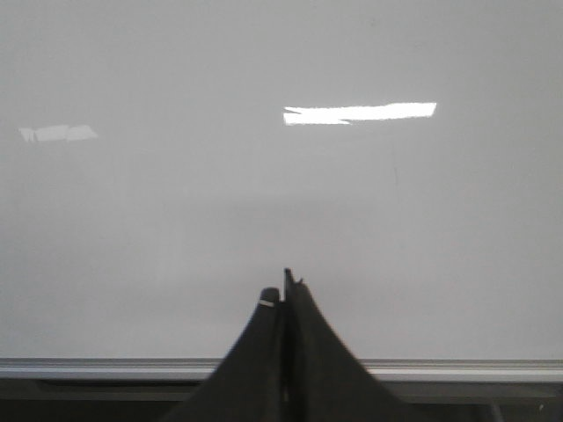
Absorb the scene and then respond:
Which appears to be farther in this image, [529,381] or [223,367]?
[529,381]

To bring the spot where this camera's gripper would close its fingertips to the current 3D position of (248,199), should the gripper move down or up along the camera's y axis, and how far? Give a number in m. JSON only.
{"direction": "up", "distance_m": 0.033}

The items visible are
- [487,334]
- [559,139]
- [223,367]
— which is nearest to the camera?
[223,367]

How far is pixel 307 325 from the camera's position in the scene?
0.090 metres

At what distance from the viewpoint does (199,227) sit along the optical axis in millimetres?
364

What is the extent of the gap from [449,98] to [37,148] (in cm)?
33.7

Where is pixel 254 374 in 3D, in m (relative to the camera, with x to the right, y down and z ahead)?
(-0.004, 0.029, 0.073)

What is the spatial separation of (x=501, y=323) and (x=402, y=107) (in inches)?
7.69

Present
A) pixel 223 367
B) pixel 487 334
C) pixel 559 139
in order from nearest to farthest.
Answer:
pixel 223 367
pixel 559 139
pixel 487 334

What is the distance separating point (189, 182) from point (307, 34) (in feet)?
0.492

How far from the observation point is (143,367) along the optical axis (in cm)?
39.0

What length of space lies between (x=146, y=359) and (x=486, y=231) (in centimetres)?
30.9

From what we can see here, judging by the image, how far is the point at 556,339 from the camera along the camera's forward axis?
0.358 m

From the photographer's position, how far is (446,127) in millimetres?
336

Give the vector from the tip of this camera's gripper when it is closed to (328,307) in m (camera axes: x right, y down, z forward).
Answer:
(0.039, 0.058, 0.251)

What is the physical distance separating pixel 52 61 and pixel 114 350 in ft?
0.828

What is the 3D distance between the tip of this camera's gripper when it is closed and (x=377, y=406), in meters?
0.055

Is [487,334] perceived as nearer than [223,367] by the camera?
No

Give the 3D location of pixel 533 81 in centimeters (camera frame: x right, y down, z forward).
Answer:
(19.1, -8.9, 32.7)

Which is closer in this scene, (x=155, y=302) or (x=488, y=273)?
(x=488, y=273)

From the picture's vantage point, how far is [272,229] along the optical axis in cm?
35.9

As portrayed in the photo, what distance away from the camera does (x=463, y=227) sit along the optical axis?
1.139 feet

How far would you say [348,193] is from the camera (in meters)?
0.349

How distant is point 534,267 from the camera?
1.146ft

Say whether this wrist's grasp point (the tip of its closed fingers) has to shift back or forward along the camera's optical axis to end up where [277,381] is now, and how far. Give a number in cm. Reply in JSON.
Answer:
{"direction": "back", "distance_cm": 4.4}

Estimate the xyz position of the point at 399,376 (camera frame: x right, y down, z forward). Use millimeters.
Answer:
(103, 149, 370)

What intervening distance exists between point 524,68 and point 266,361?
1.101 feet
